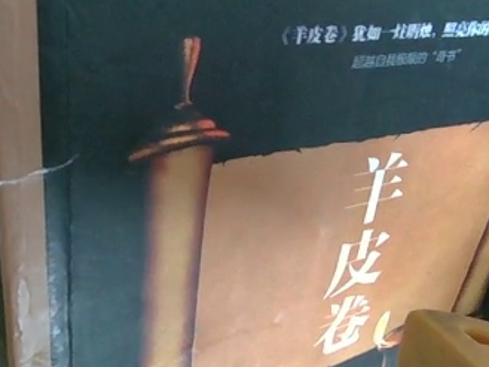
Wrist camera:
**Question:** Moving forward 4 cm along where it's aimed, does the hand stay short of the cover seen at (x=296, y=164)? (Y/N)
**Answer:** N

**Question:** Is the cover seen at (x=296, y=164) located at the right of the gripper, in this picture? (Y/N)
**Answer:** Y

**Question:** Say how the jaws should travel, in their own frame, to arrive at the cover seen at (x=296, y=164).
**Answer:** right: 2.1 cm / up: 2.3 cm / forward: 1.8 cm

